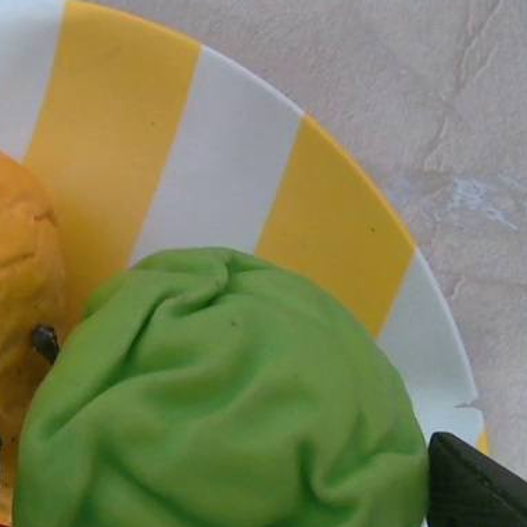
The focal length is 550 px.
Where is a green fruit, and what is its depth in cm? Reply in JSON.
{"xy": [223, 451], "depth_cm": 7.2}
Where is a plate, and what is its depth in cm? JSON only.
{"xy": [161, 146], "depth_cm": 13.6}
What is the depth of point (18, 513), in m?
0.079
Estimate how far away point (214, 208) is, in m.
0.136
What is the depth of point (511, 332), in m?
0.137
